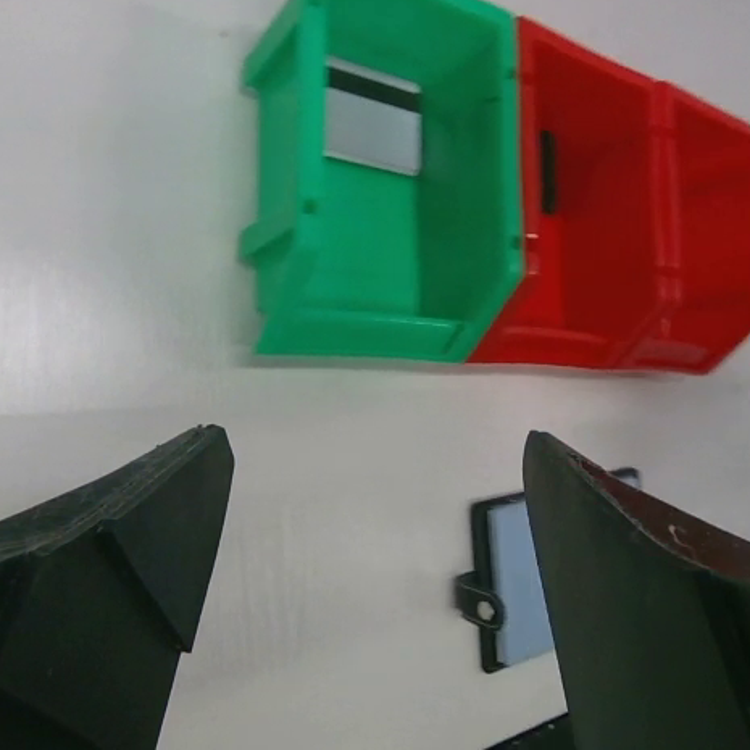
**Question:** What's the forward offset of the green plastic bin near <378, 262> from the fingertips along the tool axis? (Unit: centimeters) Format: JSON
**Answer:** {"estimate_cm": 19.1}

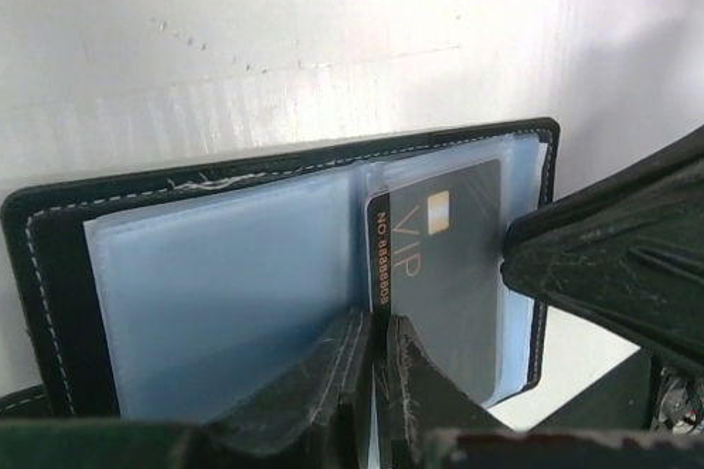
**Question:** What's the forward offset of the black VIP card from the fingertips along the tool axis? (Unit: centimeters) Format: JSON
**Answer:** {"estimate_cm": 2.5}

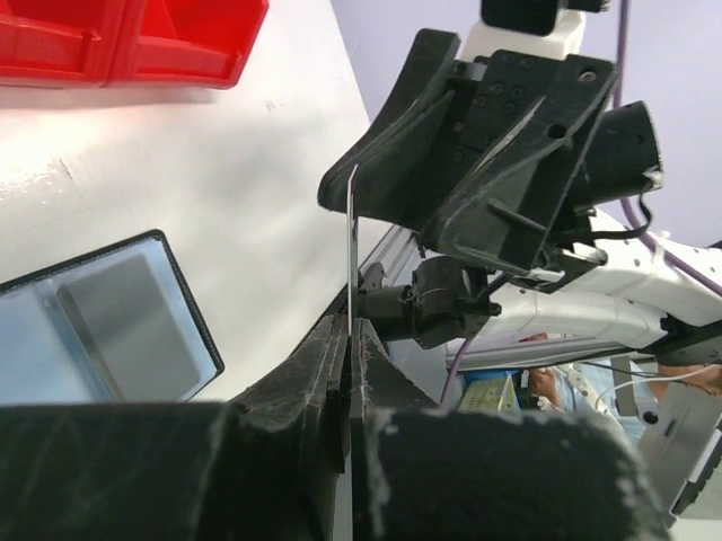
**Question:** What's the forward offset of the red plastic bin near <56, 42> from the fingertips along the tool axis? (Unit: centimeters) Format: JSON
**Answer:** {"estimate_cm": 12.2}

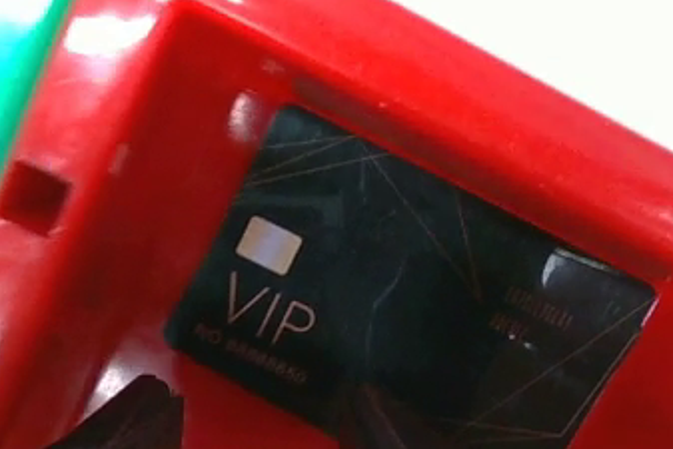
**Question:** What's the forward offset of the black card marked VIP near <344, 260> from the fingertips along the tool axis? (Unit: centimeters) Format: JSON
**Answer:** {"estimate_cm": 1.8}

